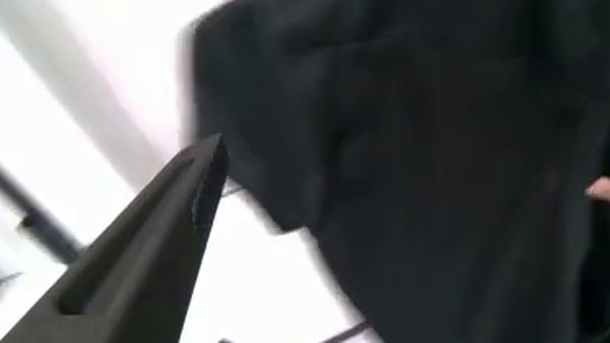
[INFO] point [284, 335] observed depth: 4.4 ft
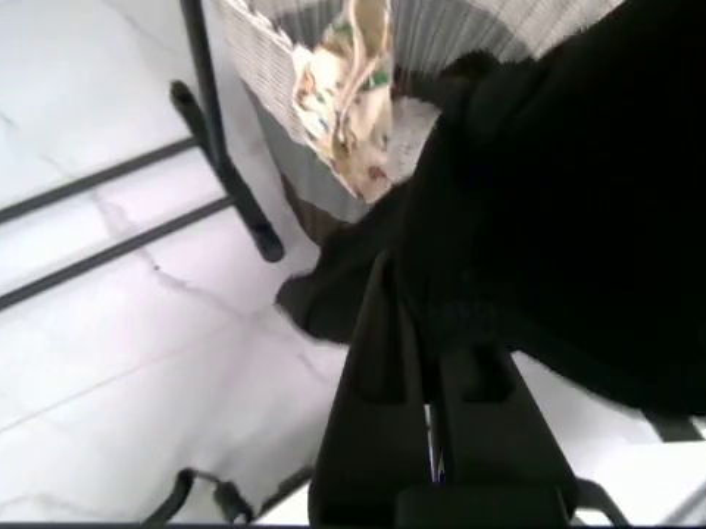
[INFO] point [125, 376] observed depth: 2.4 ft
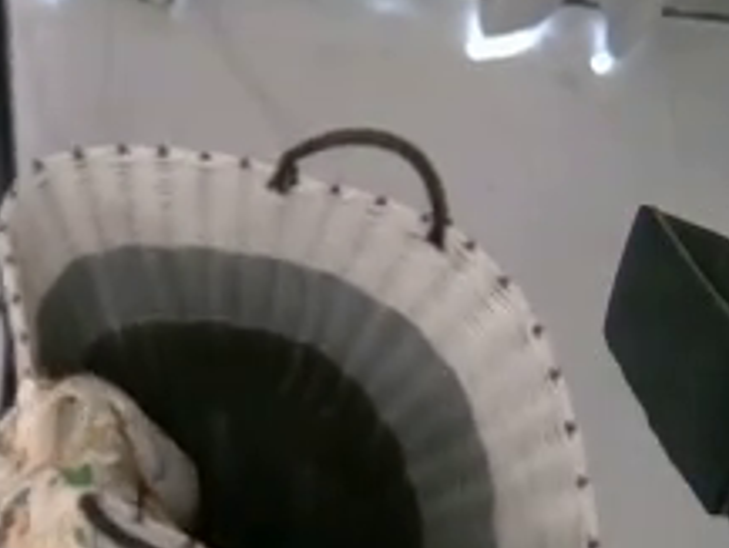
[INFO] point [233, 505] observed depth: 3.8 ft
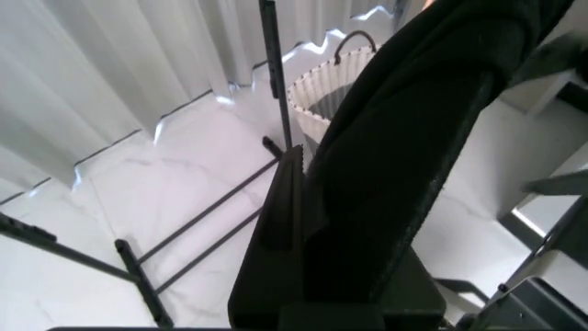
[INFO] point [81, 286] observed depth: 3.6 ft
